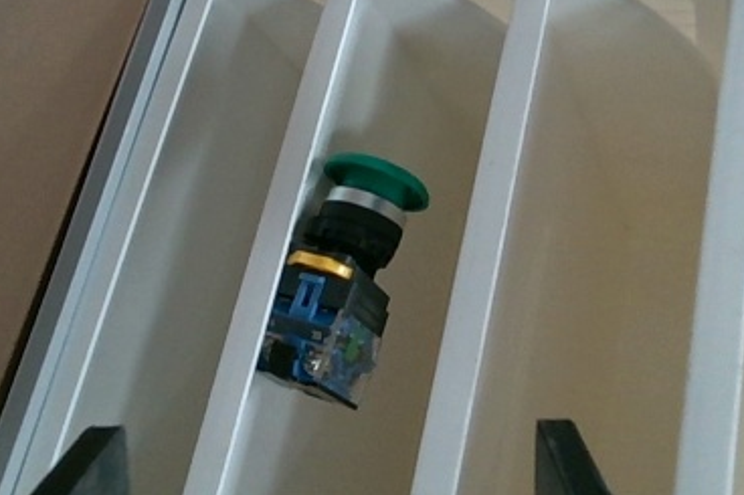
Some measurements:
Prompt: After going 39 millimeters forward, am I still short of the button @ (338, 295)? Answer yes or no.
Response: Yes

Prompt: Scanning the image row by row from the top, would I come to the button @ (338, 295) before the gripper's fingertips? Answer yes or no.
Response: Yes

